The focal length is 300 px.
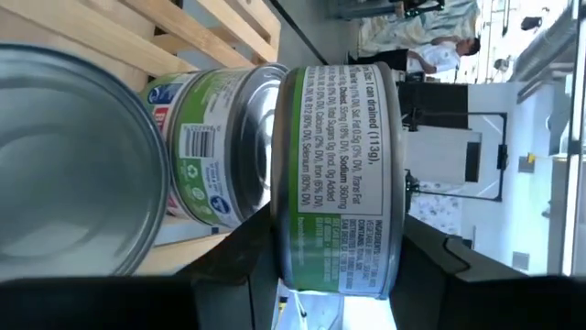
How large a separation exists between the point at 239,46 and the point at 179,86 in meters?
0.122

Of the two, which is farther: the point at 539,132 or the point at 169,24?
the point at 539,132

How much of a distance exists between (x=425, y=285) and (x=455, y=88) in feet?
12.770

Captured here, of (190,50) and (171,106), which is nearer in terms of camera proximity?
(171,106)

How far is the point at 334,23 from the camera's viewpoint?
3.430 meters

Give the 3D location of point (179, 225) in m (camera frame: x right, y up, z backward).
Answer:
(-0.069, -0.038, -0.183)

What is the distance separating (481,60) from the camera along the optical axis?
11.702 ft

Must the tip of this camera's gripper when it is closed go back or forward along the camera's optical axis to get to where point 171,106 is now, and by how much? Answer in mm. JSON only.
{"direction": "forward", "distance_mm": 21}

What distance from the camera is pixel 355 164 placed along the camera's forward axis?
0.249 feet

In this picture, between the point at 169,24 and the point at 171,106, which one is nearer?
the point at 171,106

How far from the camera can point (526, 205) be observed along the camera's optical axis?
3430mm

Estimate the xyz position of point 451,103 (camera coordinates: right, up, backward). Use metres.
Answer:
(1.774, 0.676, -3.333)

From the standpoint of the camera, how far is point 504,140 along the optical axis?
3.023 metres

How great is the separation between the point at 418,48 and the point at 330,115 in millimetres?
4065

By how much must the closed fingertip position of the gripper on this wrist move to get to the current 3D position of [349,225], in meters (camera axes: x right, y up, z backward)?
(0.004, 0.003, 0.033)

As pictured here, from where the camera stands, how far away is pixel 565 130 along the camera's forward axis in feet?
10.218

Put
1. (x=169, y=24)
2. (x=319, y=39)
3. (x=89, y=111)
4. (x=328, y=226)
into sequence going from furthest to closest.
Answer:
(x=319, y=39), (x=169, y=24), (x=89, y=111), (x=328, y=226)

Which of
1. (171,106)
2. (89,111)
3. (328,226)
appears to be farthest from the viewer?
(171,106)

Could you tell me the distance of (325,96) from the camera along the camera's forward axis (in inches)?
3.28

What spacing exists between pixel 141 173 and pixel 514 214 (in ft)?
14.139

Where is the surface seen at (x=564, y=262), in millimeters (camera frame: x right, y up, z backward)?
(2712, -989, -2974)

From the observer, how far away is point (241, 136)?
4.55 inches

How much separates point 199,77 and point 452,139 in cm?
379.6

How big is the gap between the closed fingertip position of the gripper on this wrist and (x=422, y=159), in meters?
3.755

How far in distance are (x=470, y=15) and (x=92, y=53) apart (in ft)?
13.950

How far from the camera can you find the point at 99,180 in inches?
4.40

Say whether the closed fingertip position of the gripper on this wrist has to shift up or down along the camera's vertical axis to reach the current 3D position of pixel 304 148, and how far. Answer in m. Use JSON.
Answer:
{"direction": "up", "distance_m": 0.023}
